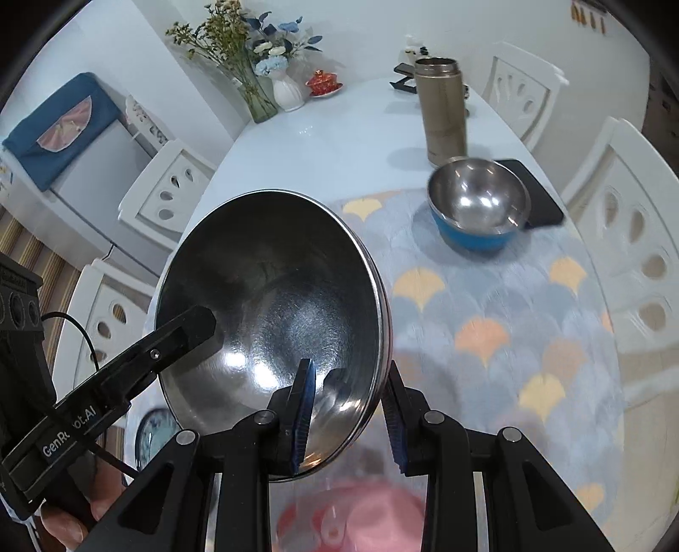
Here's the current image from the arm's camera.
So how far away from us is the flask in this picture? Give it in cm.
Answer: about 26.9 centimetres
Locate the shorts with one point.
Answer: I don't see the shorts anywhere in the frame.
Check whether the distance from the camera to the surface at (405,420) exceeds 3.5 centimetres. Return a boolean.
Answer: true
